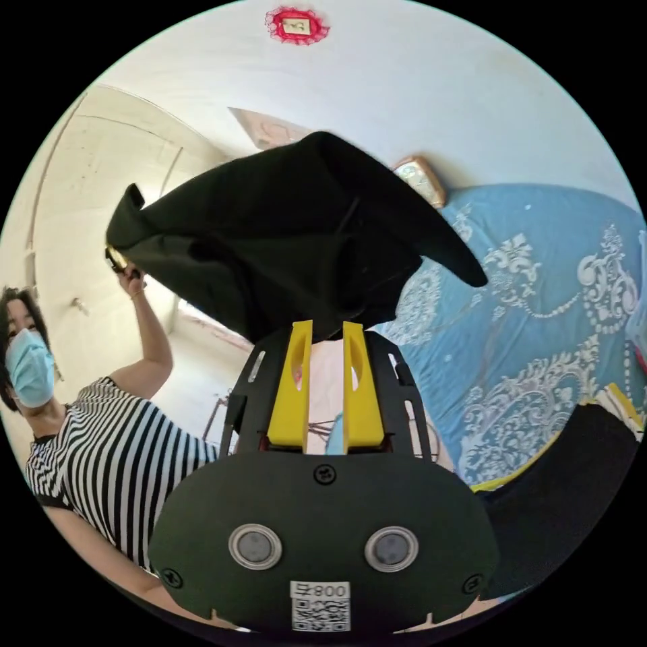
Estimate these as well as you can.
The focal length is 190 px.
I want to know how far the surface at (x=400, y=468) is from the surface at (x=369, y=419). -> ~0.9 inches
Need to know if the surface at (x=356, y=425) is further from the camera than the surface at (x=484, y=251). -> nope
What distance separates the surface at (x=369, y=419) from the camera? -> ~2.6 inches
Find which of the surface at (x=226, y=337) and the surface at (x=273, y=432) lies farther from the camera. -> the surface at (x=226, y=337)
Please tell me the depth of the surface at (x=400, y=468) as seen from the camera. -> ~1.7 inches
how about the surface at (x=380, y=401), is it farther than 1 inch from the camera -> yep
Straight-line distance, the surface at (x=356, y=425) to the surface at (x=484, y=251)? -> ~26.1 inches
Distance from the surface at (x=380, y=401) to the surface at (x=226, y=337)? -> ~128.4 inches
